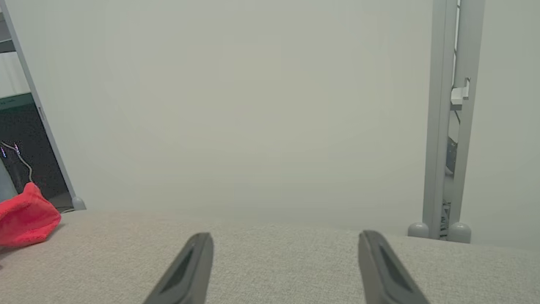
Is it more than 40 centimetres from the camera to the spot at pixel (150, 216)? Yes.
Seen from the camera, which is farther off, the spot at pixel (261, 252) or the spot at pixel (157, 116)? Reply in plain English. The spot at pixel (157, 116) sits farther back.
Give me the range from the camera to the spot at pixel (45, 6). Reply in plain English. 93.1 centimetres.
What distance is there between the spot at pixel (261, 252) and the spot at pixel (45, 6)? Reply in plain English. Around 87.9 centimetres.
